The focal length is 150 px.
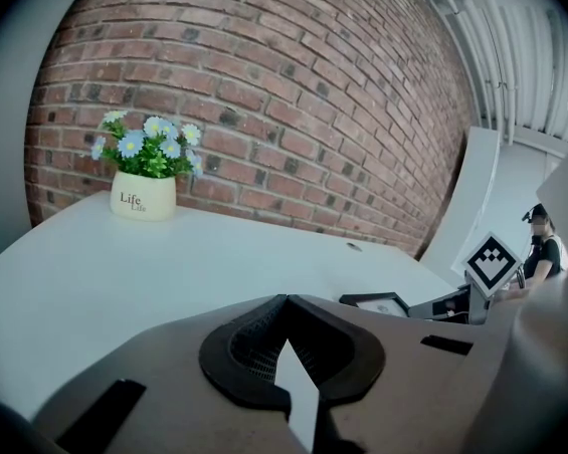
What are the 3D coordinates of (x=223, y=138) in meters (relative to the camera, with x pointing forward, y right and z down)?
(0.305, -0.139, -0.204)

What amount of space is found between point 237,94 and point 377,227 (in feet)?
2.40

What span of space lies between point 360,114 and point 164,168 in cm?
53.7

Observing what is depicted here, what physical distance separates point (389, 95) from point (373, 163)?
0.884 ft

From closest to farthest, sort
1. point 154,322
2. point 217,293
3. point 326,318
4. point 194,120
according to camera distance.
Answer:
point 326,318 → point 154,322 → point 217,293 → point 194,120

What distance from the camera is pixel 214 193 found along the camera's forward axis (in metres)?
0.35

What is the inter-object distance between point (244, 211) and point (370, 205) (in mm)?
489

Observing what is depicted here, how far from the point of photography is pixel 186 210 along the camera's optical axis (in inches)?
12.25

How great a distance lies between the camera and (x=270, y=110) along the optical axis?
309mm

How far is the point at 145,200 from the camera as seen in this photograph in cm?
19.6

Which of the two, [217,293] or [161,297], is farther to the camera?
[217,293]

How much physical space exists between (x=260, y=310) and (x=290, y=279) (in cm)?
15.8

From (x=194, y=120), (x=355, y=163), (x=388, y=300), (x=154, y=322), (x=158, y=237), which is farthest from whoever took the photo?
(x=355, y=163)

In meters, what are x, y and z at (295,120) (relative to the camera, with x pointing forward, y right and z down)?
(0.337, 0.029, -0.272)

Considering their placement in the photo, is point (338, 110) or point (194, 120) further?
point (338, 110)

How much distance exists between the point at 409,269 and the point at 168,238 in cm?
74.1

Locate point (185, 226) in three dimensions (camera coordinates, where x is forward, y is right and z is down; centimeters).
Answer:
(25.6, -18.4, 0.0)

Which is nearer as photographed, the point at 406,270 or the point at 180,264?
the point at 180,264

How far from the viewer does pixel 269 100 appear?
29.7 cm

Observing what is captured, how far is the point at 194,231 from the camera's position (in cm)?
25.5

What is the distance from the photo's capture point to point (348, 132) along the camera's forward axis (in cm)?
39.7

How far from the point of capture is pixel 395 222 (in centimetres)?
69.9

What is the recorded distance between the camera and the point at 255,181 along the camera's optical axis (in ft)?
1.24
